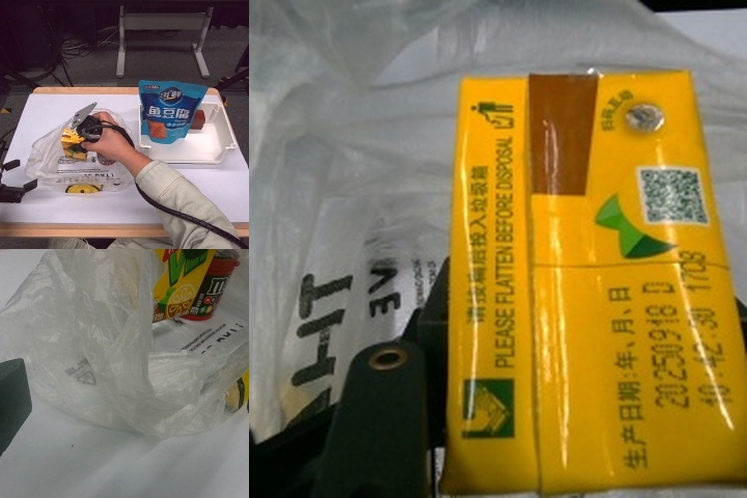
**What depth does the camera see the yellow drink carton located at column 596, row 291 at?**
7.3 centimetres

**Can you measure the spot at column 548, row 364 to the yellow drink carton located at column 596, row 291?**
1.4 centimetres

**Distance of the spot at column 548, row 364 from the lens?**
7.0 centimetres

